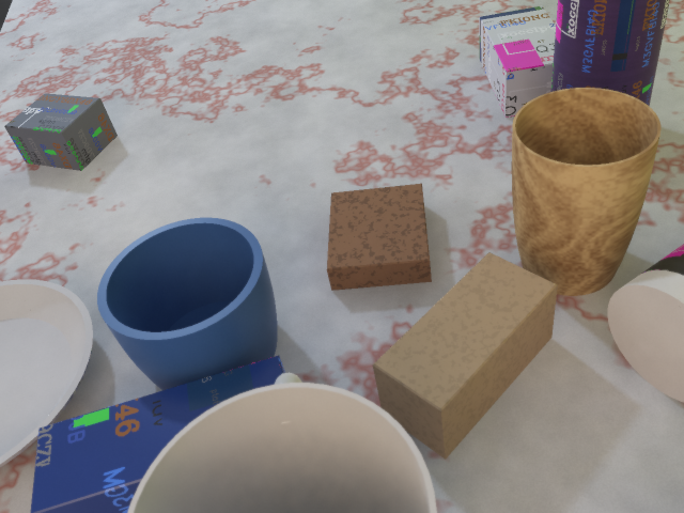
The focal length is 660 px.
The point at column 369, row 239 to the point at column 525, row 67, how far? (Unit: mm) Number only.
201

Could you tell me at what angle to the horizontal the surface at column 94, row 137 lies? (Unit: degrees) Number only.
90

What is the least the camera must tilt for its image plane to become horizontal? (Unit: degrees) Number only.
47

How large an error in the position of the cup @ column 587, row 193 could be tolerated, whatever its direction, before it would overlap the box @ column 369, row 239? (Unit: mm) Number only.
54

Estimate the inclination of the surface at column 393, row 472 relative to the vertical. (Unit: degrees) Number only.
1

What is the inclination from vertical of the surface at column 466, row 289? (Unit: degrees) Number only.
90

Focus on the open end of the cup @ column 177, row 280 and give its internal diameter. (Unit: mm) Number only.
83

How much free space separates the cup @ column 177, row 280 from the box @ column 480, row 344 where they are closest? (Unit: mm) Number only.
70

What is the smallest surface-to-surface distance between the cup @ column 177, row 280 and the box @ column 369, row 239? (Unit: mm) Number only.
39

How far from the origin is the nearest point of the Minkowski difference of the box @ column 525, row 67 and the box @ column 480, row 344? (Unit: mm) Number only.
203

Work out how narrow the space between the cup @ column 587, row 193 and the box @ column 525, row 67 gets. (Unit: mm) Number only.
135

